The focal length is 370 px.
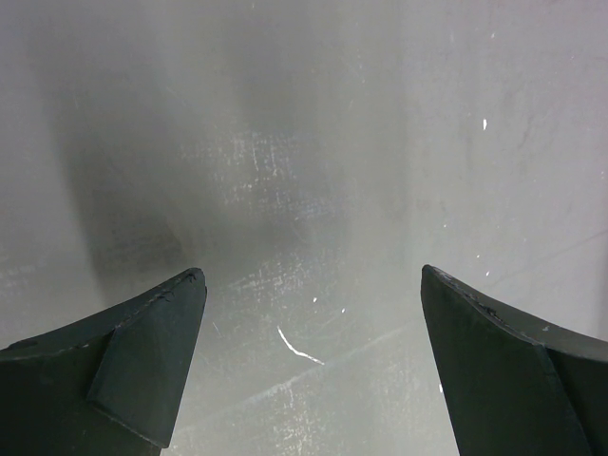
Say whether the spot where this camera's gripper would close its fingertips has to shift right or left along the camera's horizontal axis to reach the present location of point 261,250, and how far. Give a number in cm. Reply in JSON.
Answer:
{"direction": "left", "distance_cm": 2.3}

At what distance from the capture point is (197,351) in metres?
0.17

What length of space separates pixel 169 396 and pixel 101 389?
39mm

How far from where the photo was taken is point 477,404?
0.10m

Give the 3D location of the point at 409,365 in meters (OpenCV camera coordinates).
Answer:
(0.067, 0.091, 0.246)

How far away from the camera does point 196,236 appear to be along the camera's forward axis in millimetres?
155

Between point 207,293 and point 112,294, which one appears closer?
point 112,294

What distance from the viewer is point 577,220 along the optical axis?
1.068 ft

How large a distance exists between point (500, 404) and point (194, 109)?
13.9 centimetres

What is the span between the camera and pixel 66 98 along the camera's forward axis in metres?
0.12

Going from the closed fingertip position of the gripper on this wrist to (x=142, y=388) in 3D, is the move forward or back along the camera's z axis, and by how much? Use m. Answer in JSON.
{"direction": "back", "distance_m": 0.053}

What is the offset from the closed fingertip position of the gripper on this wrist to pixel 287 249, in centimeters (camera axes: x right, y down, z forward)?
(-1.1, -0.9, 3.0)

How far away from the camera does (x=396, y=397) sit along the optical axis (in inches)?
9.67

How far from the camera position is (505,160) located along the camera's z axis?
25.5 cm

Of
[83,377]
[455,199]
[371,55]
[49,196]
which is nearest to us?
[83,377]

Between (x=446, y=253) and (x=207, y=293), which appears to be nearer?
(x=207, y=293)

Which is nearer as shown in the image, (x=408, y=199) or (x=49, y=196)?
(x=49, y=196)

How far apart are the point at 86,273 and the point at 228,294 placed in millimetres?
57

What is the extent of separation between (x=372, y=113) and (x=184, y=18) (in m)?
0.10

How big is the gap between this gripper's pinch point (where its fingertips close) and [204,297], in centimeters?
4.4

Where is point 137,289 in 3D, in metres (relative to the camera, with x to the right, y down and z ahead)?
(-0.069, 0.024, 0.148)

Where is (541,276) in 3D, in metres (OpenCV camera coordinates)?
(0.197, 0.041, 0.313)

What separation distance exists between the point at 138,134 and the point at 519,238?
27.2cm

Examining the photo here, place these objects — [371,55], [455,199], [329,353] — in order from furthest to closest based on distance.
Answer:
[455,199], [329,353], [371,55]

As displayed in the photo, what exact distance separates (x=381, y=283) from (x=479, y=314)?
0.12m

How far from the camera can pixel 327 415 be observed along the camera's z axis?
0.22 meters

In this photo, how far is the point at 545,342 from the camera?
2.94 inches
